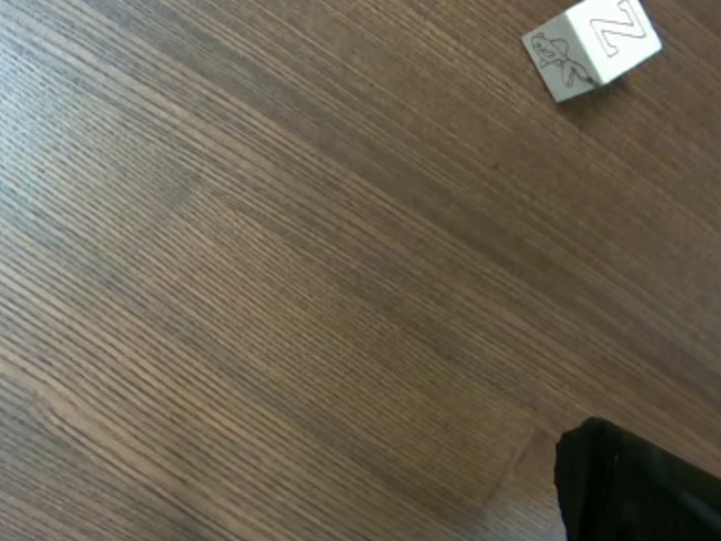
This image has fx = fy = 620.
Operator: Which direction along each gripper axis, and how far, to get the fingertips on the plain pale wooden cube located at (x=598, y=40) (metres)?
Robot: Right: 0.118 metres / up: 0.037 metres / forward: 0.162 metres
